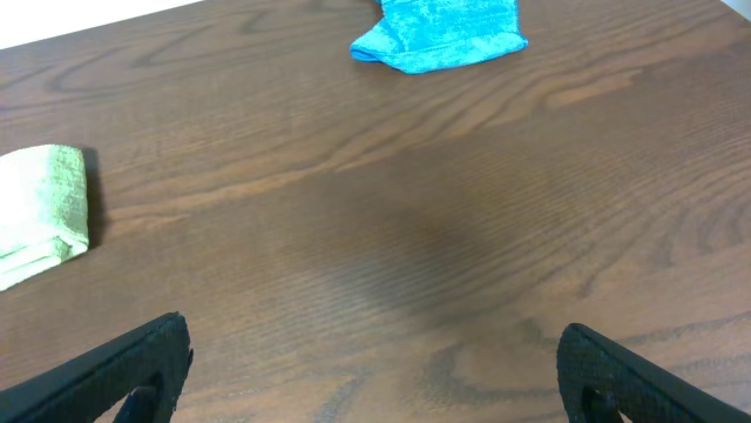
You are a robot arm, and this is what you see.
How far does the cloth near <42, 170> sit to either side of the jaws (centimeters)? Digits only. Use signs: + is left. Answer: 29.7
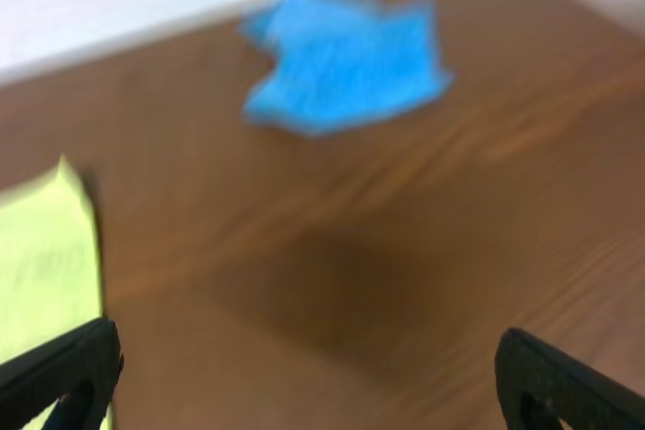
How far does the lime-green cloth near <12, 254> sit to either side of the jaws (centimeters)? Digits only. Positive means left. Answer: 23.0
